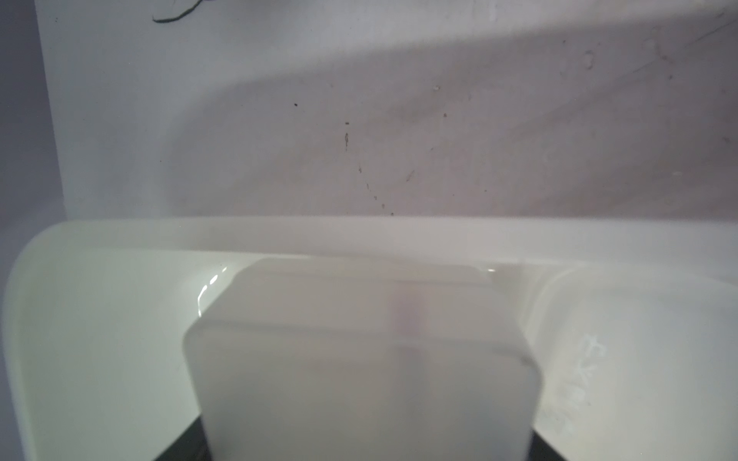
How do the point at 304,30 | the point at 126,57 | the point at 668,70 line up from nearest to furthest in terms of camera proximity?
the point at 668,70 < the point at 304,30 < the point at 126,57

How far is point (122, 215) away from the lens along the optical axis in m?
0.17

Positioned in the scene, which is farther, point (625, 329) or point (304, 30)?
point (304, 30)

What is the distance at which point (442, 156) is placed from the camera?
0.11 metres

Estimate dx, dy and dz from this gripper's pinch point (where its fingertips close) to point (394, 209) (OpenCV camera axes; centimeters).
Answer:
(1.4, -5.8, 2.4)

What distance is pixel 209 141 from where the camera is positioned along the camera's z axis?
0.14 m

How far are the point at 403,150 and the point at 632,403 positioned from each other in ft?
0.41

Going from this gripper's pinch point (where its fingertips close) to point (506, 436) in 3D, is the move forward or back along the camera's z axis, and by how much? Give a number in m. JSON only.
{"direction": "back", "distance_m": 0.044}

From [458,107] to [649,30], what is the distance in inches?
2.52

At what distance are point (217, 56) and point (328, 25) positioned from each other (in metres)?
0.06

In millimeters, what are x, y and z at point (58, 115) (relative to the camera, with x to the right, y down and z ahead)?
(-203, -70, 171)

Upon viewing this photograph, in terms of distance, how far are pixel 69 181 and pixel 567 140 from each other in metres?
0.29

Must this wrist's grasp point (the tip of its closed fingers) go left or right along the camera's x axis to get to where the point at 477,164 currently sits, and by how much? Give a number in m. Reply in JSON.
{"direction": "right", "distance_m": 0.048}

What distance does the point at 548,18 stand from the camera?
3.75 inches

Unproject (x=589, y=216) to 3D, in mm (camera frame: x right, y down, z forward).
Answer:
(86, -4, 98)

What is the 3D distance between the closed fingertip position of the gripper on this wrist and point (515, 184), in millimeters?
91

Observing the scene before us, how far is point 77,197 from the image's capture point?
17.5 cm

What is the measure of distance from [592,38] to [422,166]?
7.2cm

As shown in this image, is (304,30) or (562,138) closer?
(562,138)

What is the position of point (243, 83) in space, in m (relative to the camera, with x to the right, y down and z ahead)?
(-0.061, -0.069, 0.132)

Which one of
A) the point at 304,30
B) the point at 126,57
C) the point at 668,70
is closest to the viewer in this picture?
the point at 668,70

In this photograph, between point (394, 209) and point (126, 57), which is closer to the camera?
point (394, 209)

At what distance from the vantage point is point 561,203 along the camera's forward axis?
0.10m

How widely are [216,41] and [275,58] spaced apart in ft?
0.12

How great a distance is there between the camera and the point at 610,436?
9.9 cm

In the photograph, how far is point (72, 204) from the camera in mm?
177

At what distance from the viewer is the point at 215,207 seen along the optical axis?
146mm
